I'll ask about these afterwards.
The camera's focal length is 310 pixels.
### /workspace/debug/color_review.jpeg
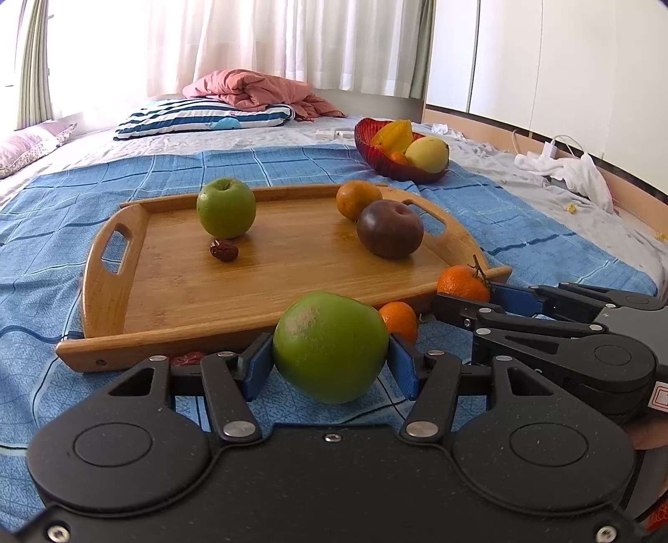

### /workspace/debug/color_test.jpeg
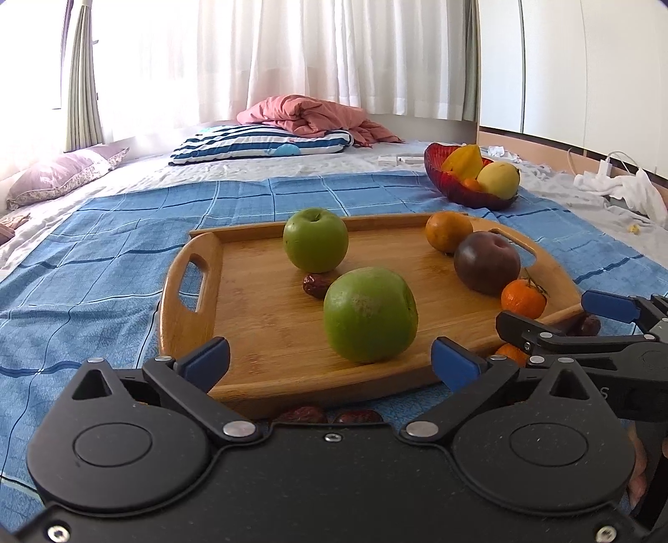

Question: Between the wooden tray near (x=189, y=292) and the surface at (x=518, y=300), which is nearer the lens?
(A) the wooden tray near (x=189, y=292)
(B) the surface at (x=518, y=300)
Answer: (B)

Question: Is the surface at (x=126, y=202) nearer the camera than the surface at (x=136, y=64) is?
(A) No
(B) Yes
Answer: (B)

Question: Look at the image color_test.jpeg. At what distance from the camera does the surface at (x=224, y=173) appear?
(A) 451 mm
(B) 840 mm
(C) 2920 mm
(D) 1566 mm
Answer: (B)

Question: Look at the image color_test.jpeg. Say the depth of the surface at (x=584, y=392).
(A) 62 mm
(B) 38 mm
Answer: (A)

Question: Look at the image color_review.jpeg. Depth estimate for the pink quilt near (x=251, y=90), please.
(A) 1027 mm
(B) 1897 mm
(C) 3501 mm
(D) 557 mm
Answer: (A)

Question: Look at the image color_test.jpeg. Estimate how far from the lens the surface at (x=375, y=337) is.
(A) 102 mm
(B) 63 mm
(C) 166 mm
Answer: (C)

